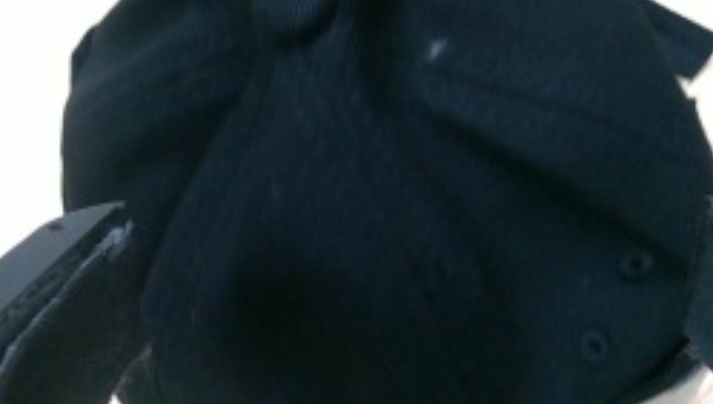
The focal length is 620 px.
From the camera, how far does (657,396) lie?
0.18 metres

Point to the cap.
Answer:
(385,204)

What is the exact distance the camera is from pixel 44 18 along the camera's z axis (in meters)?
0.27

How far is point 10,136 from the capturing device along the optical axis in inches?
9.88

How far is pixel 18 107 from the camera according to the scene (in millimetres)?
254

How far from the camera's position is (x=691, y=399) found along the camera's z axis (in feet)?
0.60

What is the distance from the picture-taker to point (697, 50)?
0.21 metres
